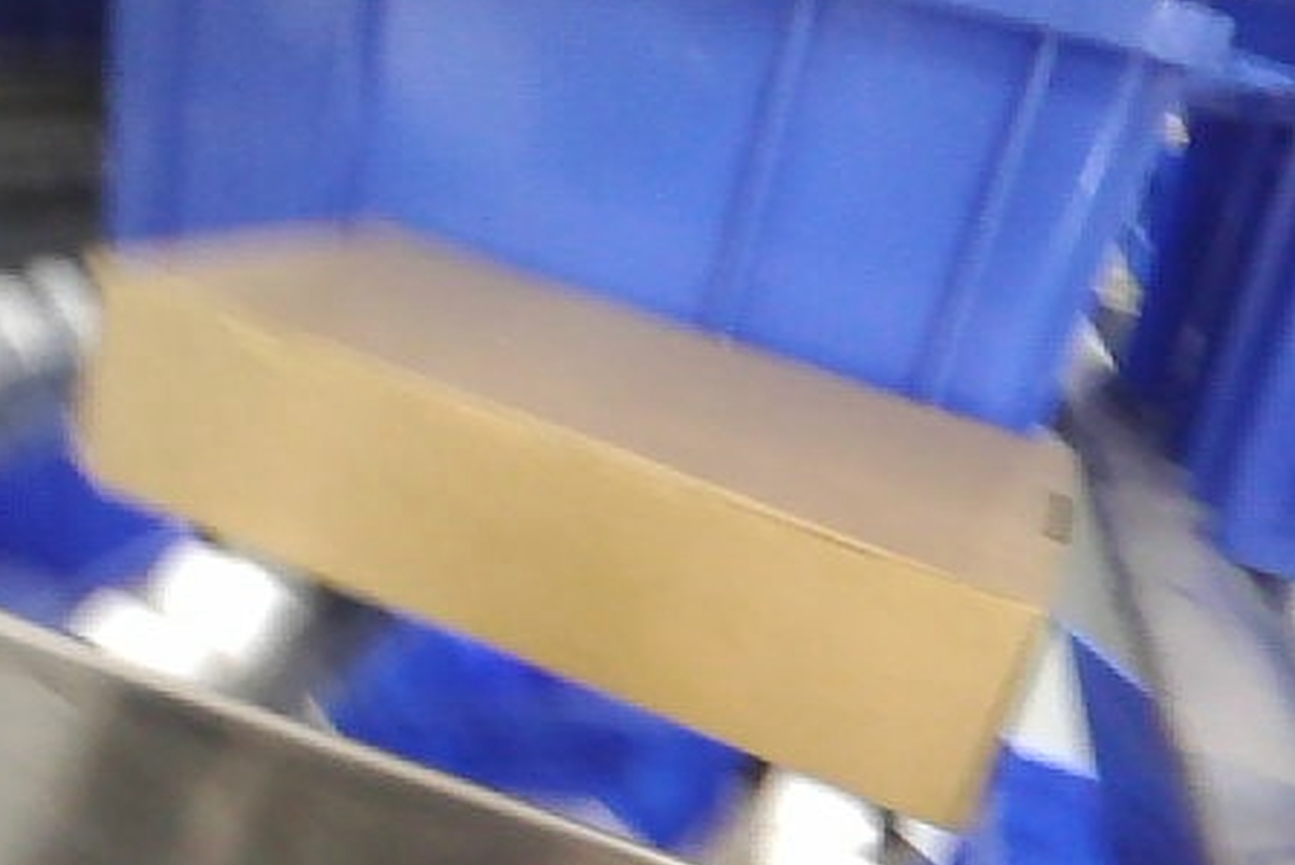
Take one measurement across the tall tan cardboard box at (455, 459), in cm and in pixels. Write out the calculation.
Physical size: about 24.0 cm
Endpoints: (103, 347), (1034, 644)
Size in pixels = sqrt((1034 - 103)^2 + (644 - 347)^2) = 977 px
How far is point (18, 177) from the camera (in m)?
0.666
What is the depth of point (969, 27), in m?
0.419
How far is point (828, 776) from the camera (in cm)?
33.0
